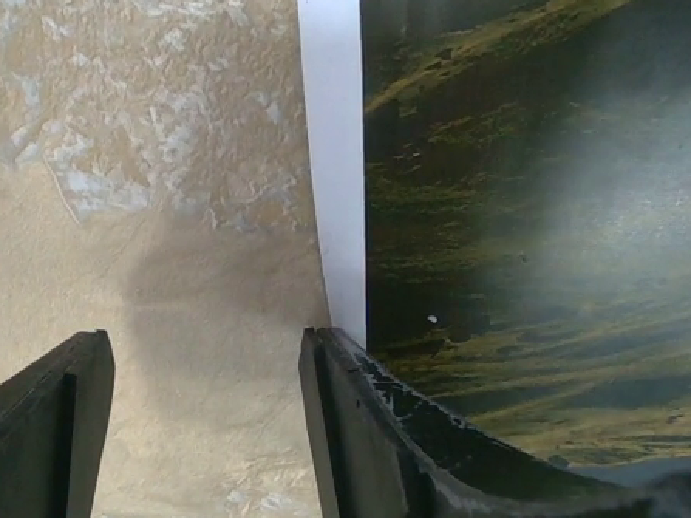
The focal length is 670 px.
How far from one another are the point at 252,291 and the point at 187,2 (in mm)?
64

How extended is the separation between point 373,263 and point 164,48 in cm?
6.2

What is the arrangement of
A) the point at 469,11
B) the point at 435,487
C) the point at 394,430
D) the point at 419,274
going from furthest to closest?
the point at 419,274
the point at 469,11
the point at 394,430
the point at 435,487

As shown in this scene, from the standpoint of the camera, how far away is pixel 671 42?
0.12 m

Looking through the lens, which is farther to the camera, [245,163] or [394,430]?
[245,163]

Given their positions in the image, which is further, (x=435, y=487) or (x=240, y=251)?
(x=240, y=251)

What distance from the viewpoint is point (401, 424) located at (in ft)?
0.30

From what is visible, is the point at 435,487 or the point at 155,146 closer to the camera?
the point at 435,487

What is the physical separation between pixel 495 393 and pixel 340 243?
4.7 cm

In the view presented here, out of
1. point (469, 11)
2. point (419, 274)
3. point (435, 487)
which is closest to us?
point (435, 487)

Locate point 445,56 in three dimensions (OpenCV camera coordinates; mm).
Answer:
(18, -37, 123)

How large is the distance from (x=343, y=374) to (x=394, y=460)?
38mm

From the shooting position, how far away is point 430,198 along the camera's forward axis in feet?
0.44

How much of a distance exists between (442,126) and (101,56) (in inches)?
2.82

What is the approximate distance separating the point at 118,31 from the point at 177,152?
28 mm

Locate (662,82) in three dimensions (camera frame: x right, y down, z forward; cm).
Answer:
(5.3, -3.0, 12.1)

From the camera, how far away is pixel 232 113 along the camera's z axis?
13.4 centimetres

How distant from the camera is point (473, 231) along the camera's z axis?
0.14 metres

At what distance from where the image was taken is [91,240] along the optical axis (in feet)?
0.50

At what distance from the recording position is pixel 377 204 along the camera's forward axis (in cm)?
13.7

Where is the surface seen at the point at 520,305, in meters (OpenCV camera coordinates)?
(0.035, 0.009, 0.142)

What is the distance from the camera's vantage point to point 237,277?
0.15 meters

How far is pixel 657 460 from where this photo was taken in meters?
0.15
